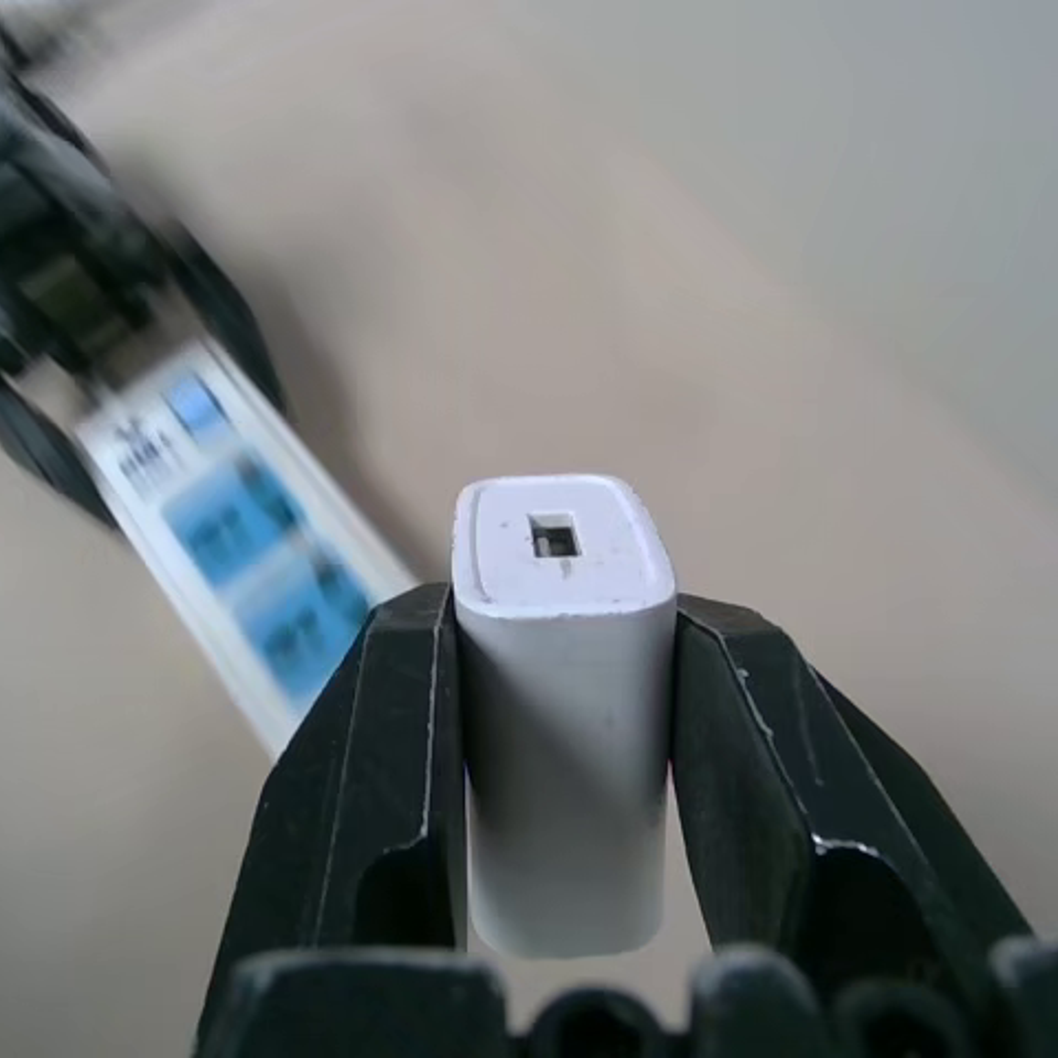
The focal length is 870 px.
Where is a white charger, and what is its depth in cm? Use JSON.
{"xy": [565, 682], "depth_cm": 8.4}
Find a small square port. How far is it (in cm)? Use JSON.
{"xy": [556, 536], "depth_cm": 9.6}
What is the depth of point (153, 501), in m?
0.268
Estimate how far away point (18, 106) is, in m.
0.249
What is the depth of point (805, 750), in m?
0.066
